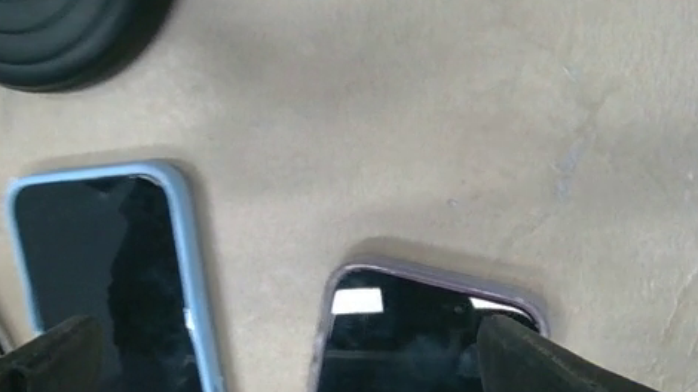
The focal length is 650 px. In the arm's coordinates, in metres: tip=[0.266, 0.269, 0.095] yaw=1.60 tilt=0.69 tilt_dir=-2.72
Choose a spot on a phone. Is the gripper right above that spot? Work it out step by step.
Phone: pixel (101, 220)
Where the gripper would land: (362, 246)
Gap right in the image ≈ -0.094 m
Gap up in the image ≈ 0.007 m
Image right, in the arm's axes = (cos(yaw), sin(yaw)) = (cos(1.60), sin(1.60)) = (-0.029, 1.000)
Image up, in the arm's axes = (-sin(yaw), cos(yaw)) = (-1.000, -0.029)
Move = gap right · image right + gap up · image up = -0.094 · (-0.029, 1.000) + 0.007 · (-1.000, -0.029) = (-0.004, -0.094) m
Target = tip + move = (0.266, 0.269) + (-0.004, -0.094) = (0.262, 0.175) m
Length of the move = √((-0.004)² + (-0.094)²) = 0.094 m
Lined up (within 0.02 m)? 0.094 ≥ 0.02, so no
